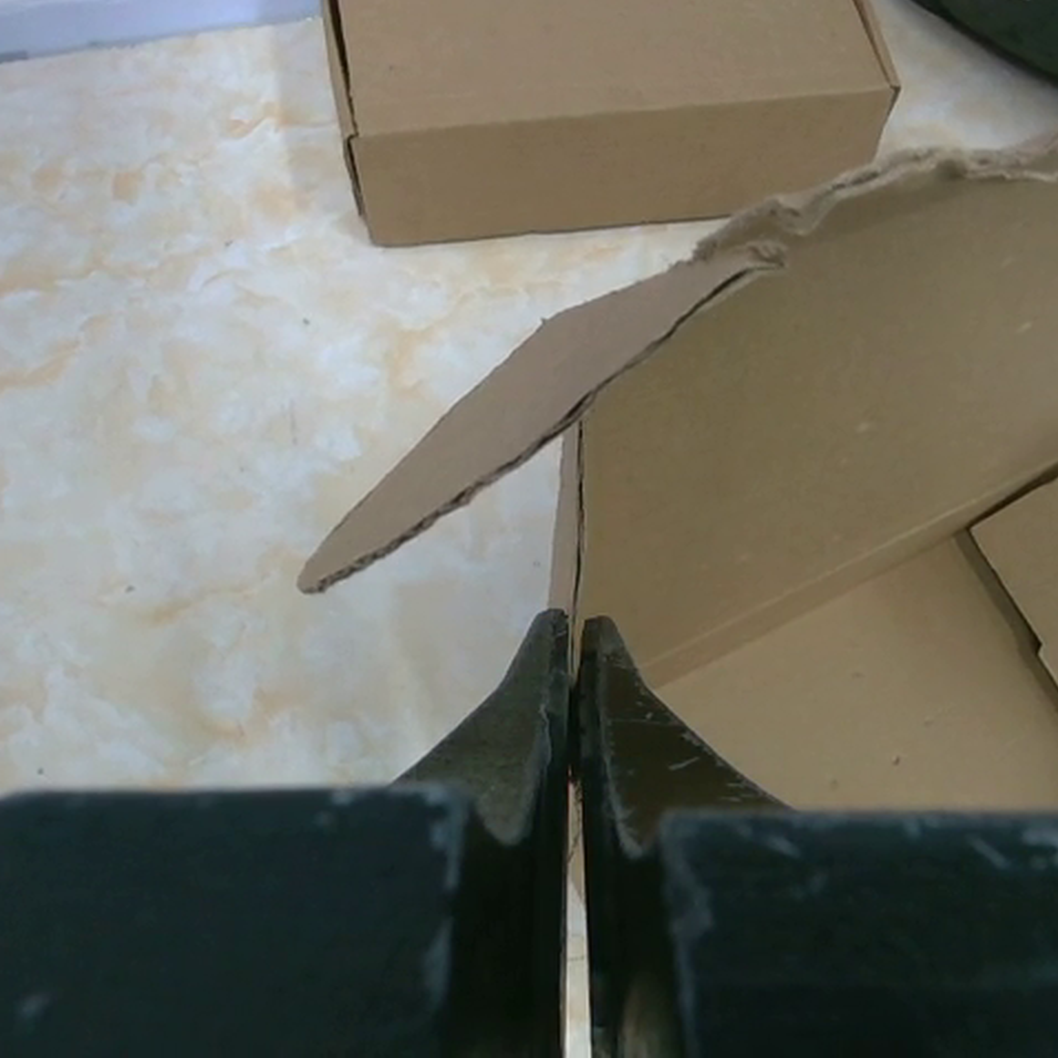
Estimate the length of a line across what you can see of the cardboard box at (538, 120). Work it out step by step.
Actual size ≈ 25.7 cm
Edges: (341, 120), (884, 120)
Size in the image = 884 − 341 = 543 px
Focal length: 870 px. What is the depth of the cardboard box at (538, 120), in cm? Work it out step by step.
Depth = focal length × actual size ÷ size in the image = 870 × 25.7 ÷ 543 = 41.2 cm
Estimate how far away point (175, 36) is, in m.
0.45
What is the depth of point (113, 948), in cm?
3.0
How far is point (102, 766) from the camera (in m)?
0.33
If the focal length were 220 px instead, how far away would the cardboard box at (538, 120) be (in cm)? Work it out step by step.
Depth = focal length × actual size ÷ size in the image = 220 × 25.7 ÷ 543 = 10.4 cm
